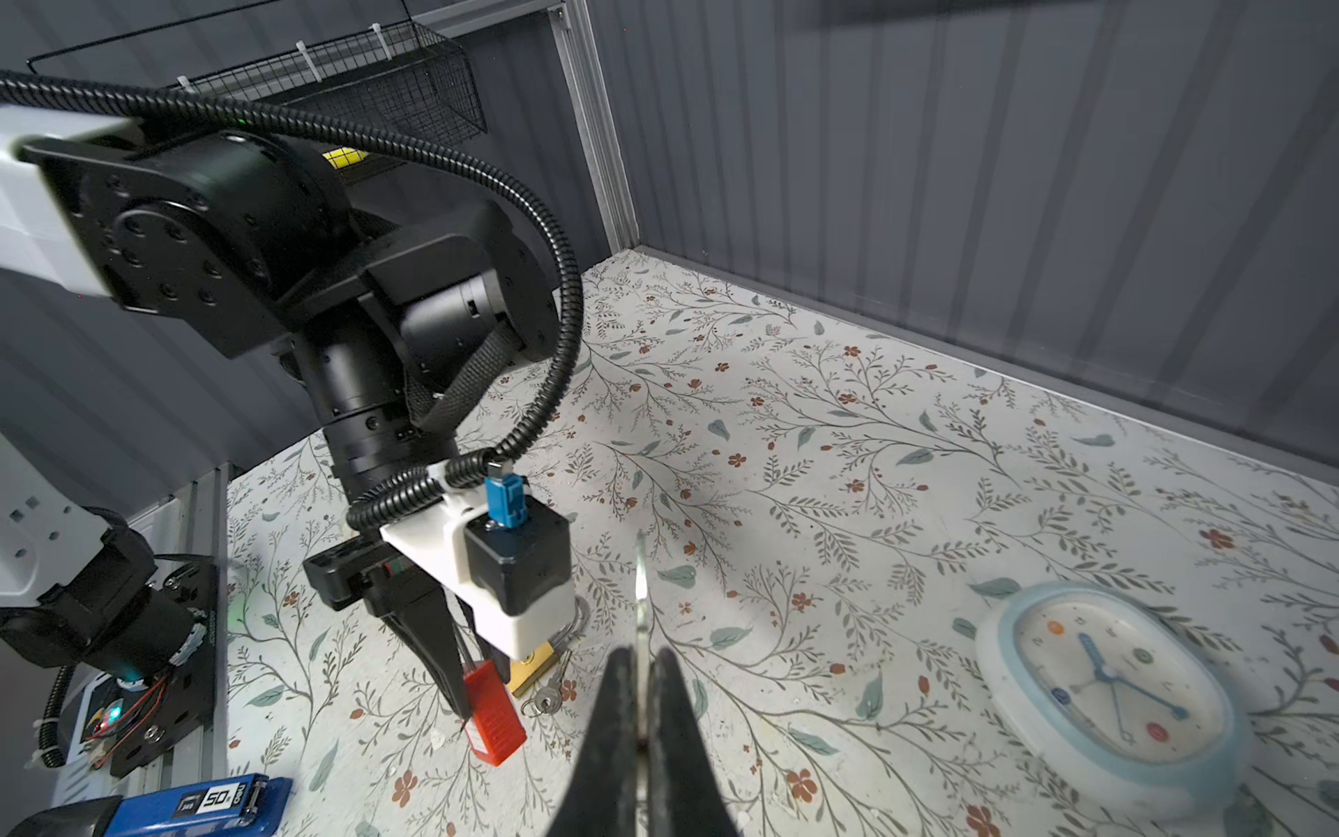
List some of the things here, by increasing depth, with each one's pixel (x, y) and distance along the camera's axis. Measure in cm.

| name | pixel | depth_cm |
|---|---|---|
| white round clock | [1121, 710] | 24.4 |
| black wire basket | [410, 79] | 63.0 |

